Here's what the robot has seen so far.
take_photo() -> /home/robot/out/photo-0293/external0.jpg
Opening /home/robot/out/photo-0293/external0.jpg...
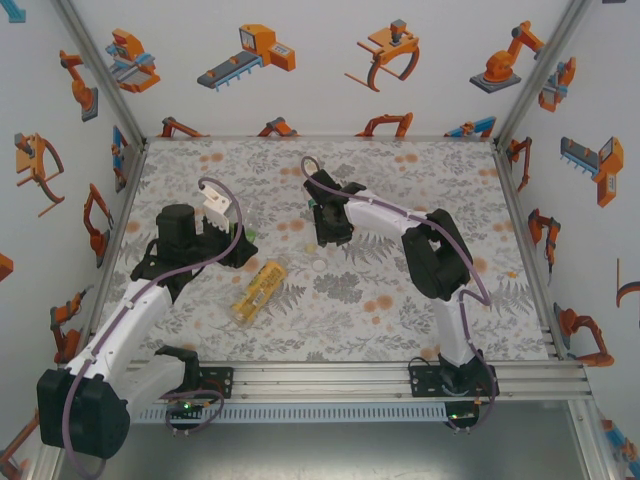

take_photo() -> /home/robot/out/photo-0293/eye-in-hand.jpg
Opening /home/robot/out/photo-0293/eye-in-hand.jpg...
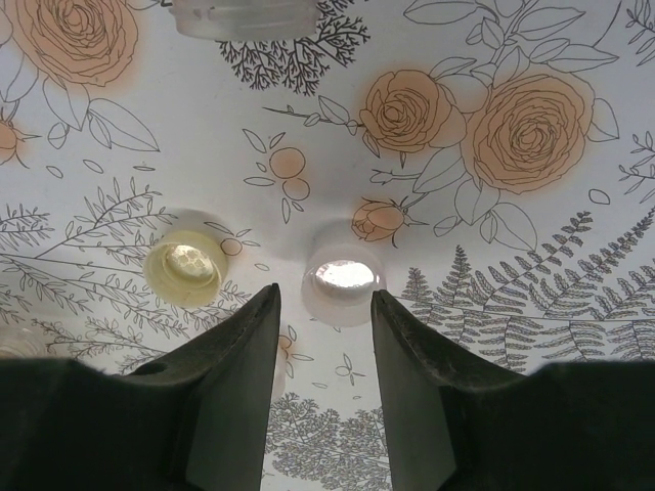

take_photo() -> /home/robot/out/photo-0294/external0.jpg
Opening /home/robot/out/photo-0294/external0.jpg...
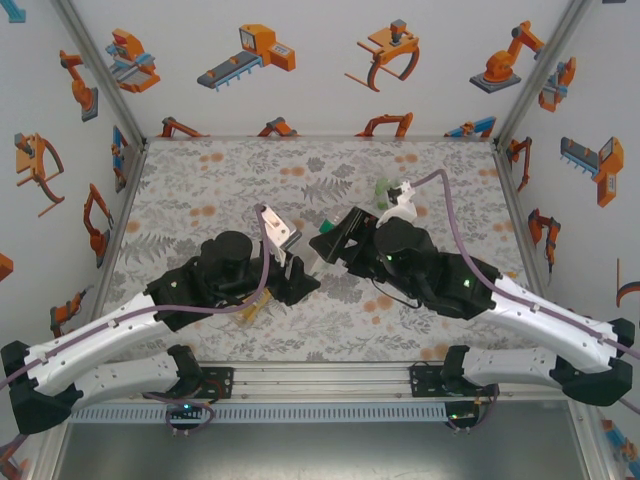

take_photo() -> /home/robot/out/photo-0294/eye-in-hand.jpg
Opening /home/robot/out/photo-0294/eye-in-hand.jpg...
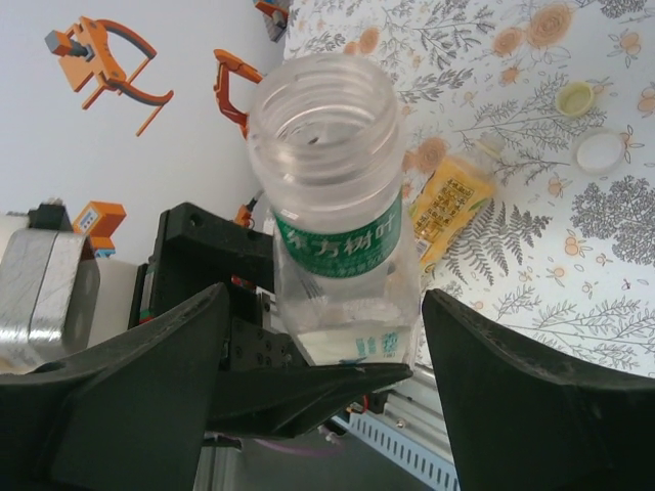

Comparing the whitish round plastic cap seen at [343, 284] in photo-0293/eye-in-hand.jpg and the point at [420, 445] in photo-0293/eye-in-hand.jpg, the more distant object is the whitish round plastic cap seen at [343, 284] in photo-0293/eye-in-hand.jpg.
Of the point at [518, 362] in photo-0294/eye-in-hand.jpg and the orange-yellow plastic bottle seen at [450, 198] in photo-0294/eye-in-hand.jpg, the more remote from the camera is the orange-yellow plastic bottle seen at [450, 198] in photo-0294/eye-in-hand.jpg.
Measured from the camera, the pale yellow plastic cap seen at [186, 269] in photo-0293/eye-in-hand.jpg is 16.5 cm away.
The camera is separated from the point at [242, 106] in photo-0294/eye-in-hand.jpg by 79.2 cm.
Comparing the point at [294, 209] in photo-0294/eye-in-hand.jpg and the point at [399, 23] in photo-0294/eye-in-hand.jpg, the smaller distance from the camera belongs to the point at [294, 209] in photo-0294/eye-in-hand.jpg.
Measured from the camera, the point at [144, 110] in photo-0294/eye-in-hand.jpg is 67.2 cm away.
